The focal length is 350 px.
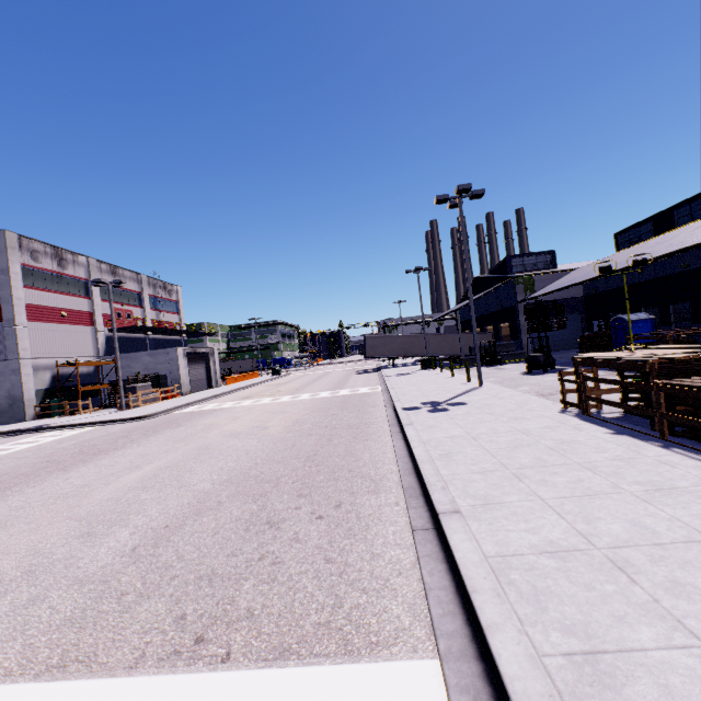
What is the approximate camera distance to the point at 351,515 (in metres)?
6.04

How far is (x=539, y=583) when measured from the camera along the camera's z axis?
354 centimetres

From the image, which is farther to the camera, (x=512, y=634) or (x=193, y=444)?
(x=193, y=444)

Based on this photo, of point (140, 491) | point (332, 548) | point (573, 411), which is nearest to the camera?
point (332, 548)

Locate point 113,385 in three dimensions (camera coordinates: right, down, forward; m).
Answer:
(-22.98, 3.34, 33.97)

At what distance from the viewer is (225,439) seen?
1339cm

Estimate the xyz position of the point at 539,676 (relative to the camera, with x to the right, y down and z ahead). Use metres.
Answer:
(1.38, 2.38, 2.56)

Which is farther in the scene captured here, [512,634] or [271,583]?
[271,583]

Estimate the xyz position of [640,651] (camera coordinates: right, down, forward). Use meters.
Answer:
(2.23, 2.31, 2.69)

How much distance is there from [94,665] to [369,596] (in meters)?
2.83

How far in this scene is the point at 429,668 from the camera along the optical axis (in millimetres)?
3037

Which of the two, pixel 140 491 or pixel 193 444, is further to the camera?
pixel 193 444

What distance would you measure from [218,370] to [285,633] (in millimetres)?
42407

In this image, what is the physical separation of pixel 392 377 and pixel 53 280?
31.1 meters

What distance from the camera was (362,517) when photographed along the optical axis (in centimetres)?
592

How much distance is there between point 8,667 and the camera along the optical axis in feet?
11.8

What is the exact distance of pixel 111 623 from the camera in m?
4.05

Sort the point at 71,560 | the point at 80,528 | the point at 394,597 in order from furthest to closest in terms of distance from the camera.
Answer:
the point at 80,528 > the point at 71,560 > the point at 394,597

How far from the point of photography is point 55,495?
354 inches

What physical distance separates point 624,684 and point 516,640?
705 mm

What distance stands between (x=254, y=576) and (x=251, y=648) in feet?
3.92

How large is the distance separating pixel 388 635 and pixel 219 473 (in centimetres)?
696

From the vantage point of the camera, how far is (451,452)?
792 centimetres
